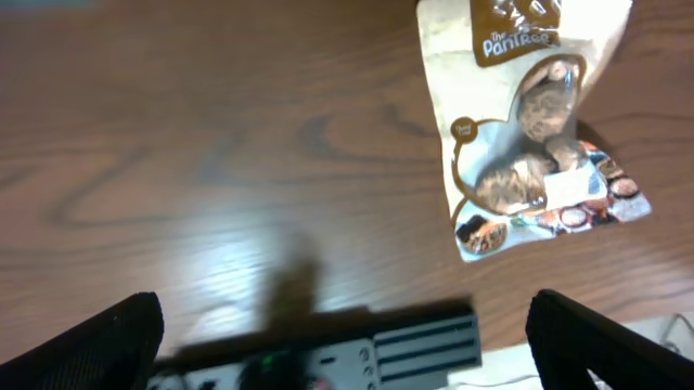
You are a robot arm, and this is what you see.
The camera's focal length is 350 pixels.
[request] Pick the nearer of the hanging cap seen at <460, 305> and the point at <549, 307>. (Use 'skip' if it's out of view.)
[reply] skip
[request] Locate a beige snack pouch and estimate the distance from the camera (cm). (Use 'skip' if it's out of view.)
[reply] <531, 119>, 29.2 cm
